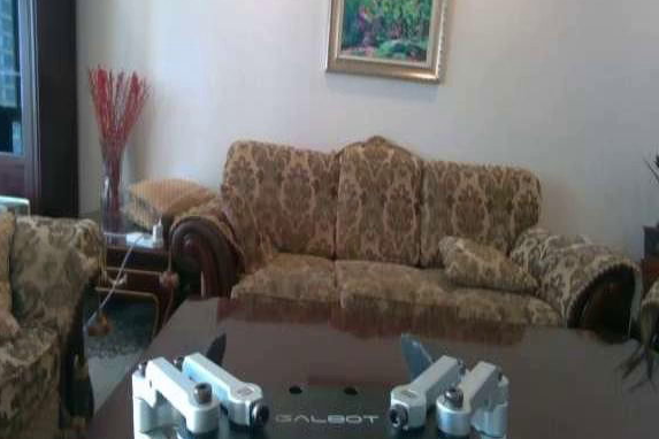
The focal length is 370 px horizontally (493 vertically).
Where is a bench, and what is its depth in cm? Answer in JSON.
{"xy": [383, 360], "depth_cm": 108.3}
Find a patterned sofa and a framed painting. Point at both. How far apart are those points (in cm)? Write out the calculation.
Patterned sofa: pixel (383, 229), depth: about 236.0 cm
Framed painting: pixel (387, 9), depth: about 255.6 cm
Difference in the image plane: about 113.0 cm
Depth difference = 255.6 - 236.0 = 19.6 cm
Total distance = sqrt(difference in the image plane^2 + depth difference^2) = sqrt(113.0^2 + 19.6^2) = 114.7 cm
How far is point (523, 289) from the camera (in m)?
1.894
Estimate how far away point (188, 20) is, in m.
2.649
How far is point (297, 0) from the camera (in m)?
2.595
